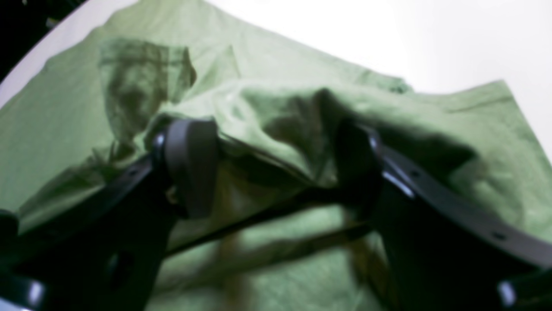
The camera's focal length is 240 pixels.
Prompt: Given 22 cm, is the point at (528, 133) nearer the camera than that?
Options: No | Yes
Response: Yes

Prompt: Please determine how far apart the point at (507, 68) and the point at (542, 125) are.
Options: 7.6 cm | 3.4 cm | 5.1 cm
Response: 5.1 cm

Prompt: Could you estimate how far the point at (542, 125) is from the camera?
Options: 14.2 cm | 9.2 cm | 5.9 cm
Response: 14.2 cm

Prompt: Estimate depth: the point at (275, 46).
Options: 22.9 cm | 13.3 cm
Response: 22.9 cm

